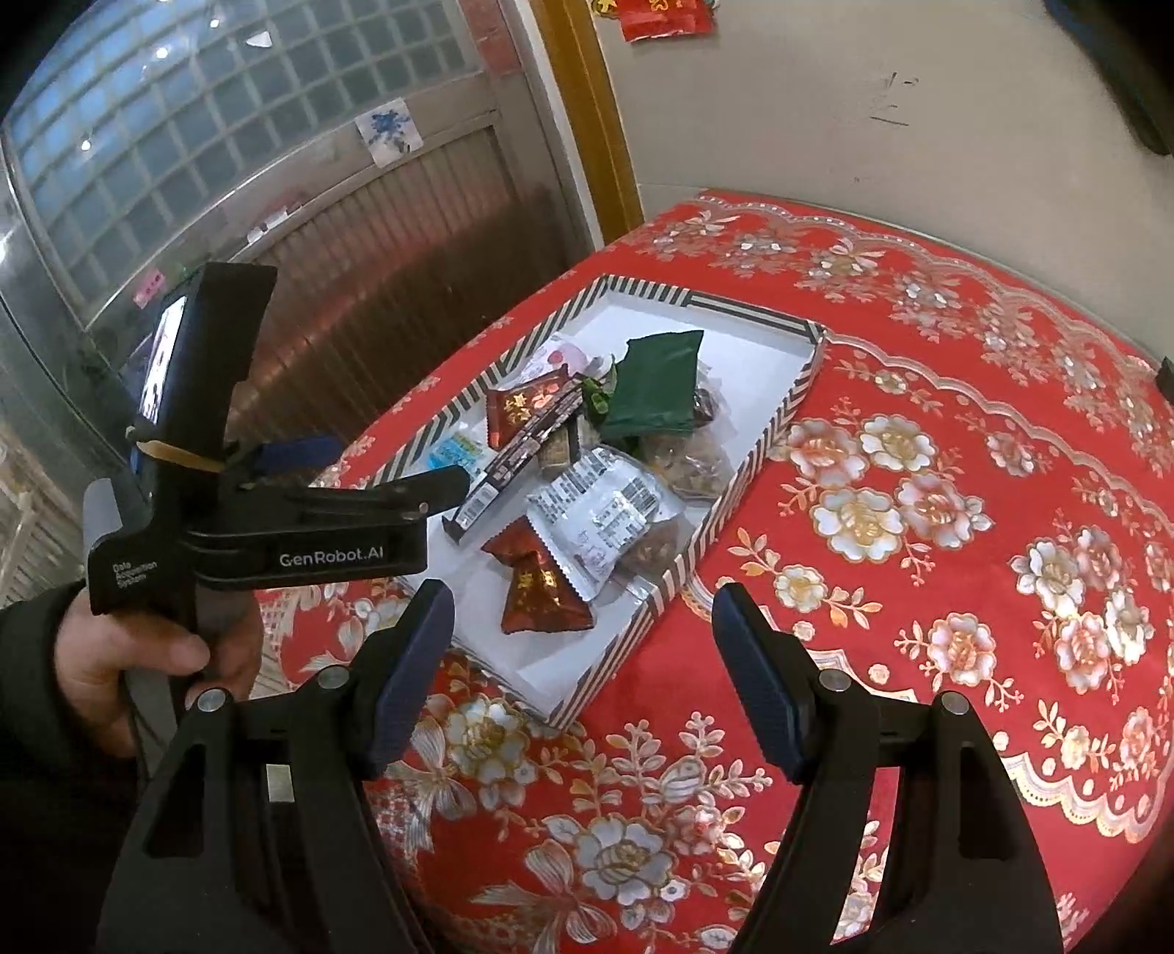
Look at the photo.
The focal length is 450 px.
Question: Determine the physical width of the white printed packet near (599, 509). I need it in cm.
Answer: Just about 6.2cm.

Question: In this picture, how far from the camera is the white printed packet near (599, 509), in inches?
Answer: Estimated at 8.9in.

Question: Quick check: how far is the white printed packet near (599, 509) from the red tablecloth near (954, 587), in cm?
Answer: Approximately 21.9cm.

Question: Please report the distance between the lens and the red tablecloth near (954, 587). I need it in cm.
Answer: Depth: 19.4cm.

